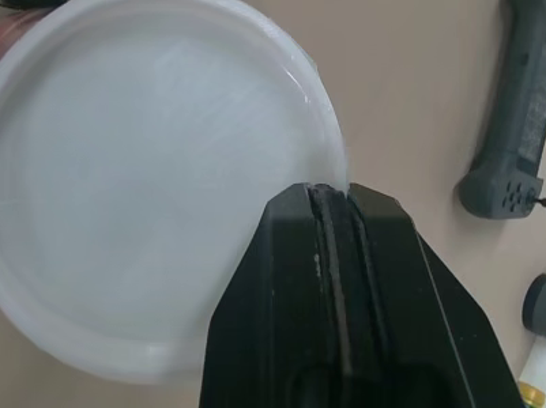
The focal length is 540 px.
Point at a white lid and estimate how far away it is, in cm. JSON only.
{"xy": [136, 132], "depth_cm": 10.0}
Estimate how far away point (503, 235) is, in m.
0.490
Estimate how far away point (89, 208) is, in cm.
10.0
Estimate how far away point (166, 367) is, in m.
0.100
